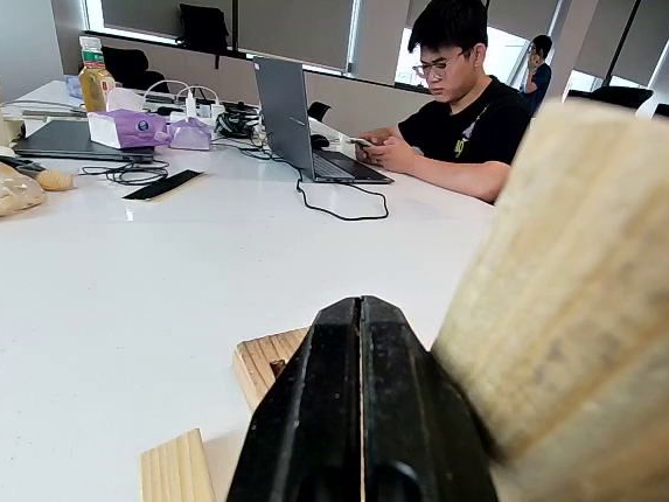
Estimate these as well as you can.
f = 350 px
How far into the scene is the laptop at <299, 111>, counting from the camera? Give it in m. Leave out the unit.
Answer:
0.772
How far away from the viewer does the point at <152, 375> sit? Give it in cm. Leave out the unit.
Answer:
27.5
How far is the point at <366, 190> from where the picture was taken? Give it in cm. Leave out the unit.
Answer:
85.6
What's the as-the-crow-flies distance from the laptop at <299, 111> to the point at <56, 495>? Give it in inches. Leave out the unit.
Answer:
28.5
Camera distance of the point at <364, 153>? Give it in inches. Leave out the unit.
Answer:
42.4
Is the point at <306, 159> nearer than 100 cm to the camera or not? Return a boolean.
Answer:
True
